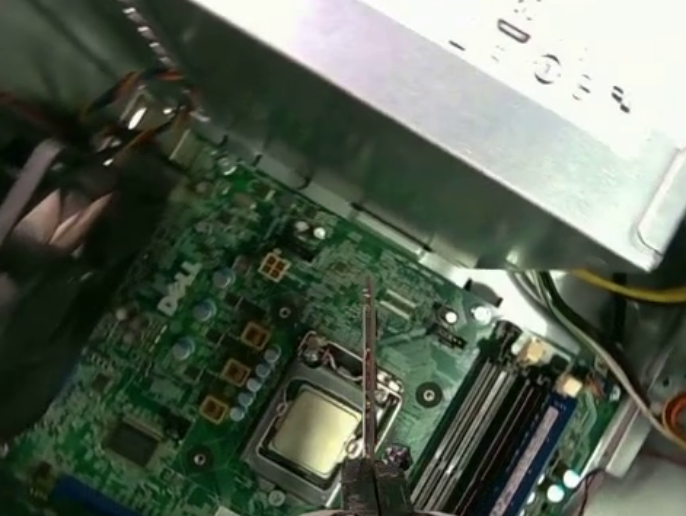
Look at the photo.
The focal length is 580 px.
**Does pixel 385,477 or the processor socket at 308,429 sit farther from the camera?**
processor socket at 308,429

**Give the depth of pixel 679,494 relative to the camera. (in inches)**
11.3

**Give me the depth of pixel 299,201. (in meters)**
0.262

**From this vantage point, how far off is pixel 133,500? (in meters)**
0.255

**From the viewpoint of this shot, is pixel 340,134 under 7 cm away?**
no

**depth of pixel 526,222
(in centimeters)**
13.9

